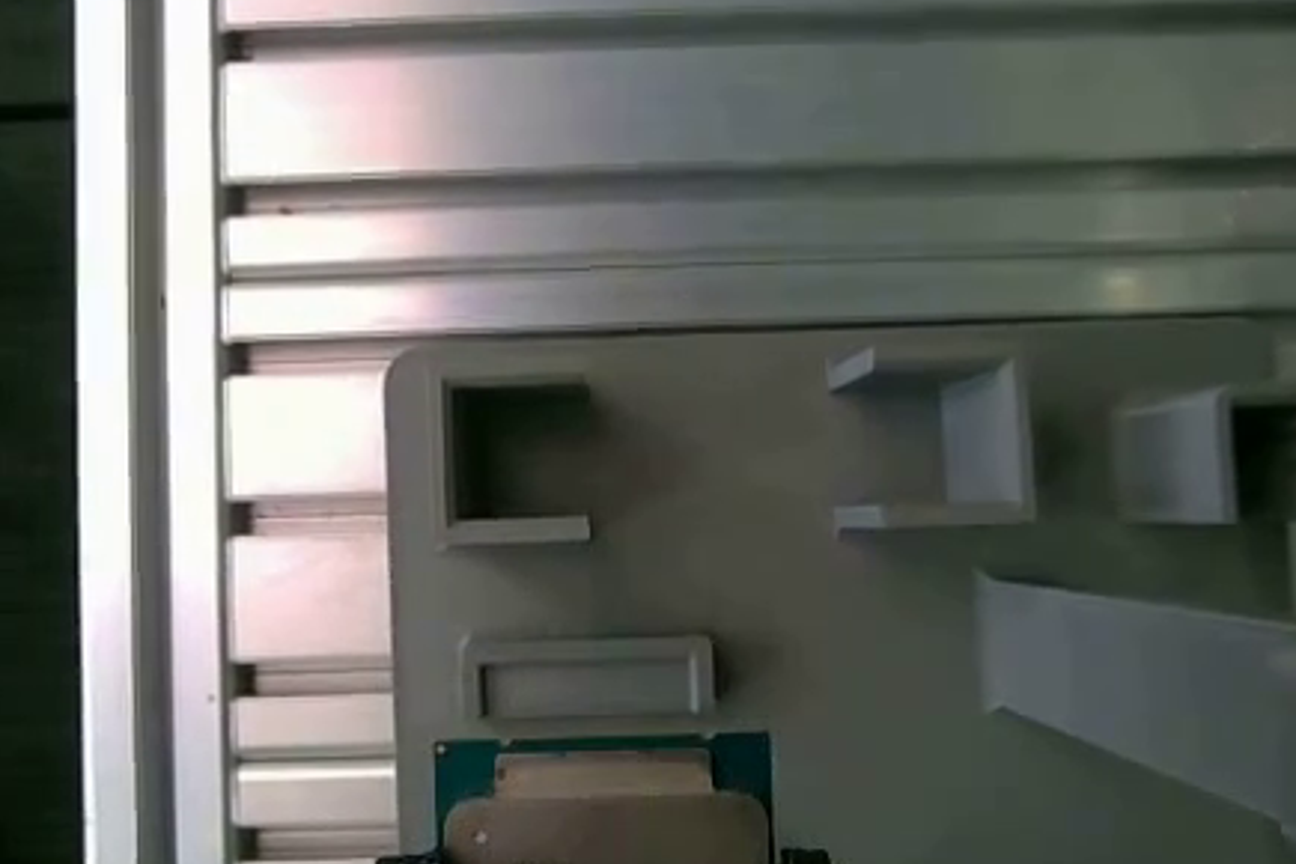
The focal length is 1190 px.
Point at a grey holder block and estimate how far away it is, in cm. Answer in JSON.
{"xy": [1273, 451], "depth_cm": 26.3}
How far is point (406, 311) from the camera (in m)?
0.296
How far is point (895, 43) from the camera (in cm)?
29.8
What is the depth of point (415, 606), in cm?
28.5
